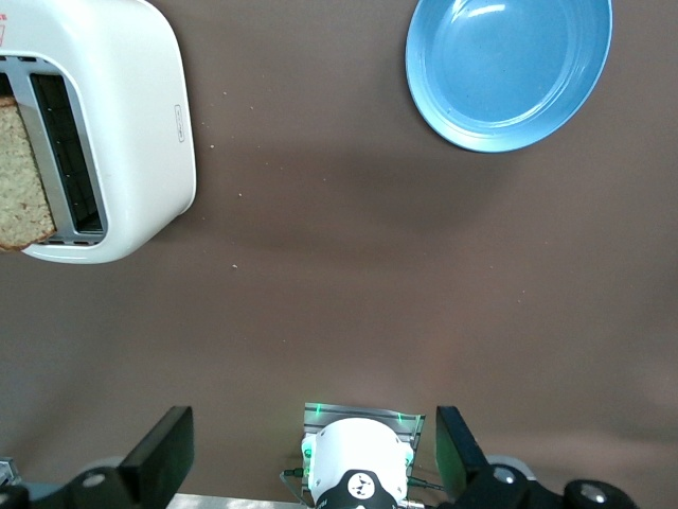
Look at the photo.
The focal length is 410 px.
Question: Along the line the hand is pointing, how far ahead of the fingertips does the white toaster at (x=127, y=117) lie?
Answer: 182 mm

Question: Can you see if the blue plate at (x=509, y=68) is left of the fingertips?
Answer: no

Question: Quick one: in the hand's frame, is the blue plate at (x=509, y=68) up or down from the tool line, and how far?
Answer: 238 mm up

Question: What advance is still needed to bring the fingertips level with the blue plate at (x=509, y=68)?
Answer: 286 mm

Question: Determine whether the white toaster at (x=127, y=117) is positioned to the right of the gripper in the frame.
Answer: no

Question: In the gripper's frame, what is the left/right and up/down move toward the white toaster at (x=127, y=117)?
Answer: 165 mm to the left; 162 mm up

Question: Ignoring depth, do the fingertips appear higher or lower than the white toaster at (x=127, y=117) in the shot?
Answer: lower

